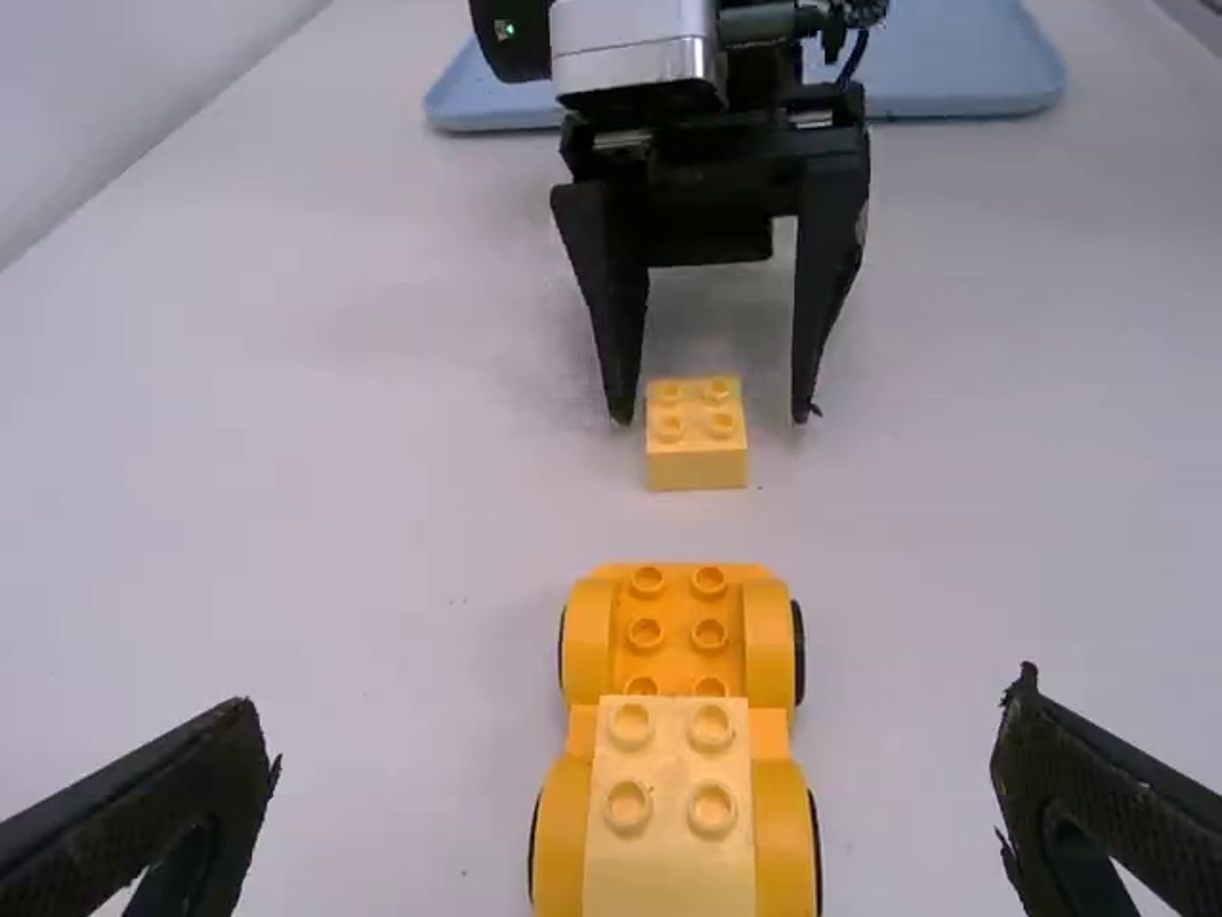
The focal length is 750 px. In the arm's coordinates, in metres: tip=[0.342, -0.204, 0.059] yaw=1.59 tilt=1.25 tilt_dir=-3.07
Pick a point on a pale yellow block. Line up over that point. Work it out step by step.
Pale yellow block: at (667, 803)
Spot straight below the gripper: (679, 881)
Offset right in the picture ≈ -0.002 m
Offset up in the picture ≈ 0.013 m
Picture right, in the arm's axes = (cos(yaw), sin(yaw)) = (cos(1.59), sin(1.59)) = (-0.019, 1.000)
Picture up, in the arm's axes = (-sin(yaw), cos(yaw)) = (-1.000, -0.019)
Move = offset right * picture right + offset up * picture up = -0.002 * (-0.019, 1.000) + 0.013 * (-1.000, -0.019) = (-0.013, -0.002) m
New position = tip + move = (0.342, -0.204) + (-0.013, -0.002) = (0.329, -0.206) m
Length of the move = sqrt((-0.013)^2 + (-0.002)^2) = 0.013 m
Lined up before moving (within 0.02 m)? 0.013 < 0.02, so yes
